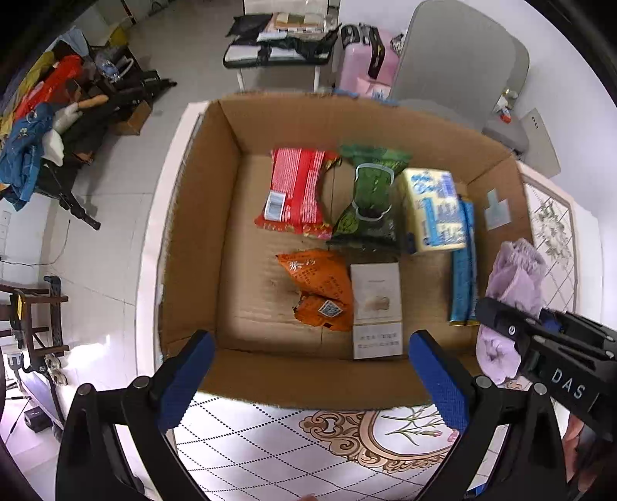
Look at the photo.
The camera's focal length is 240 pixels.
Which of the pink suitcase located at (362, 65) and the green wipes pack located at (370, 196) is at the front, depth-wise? The green wipes pack.
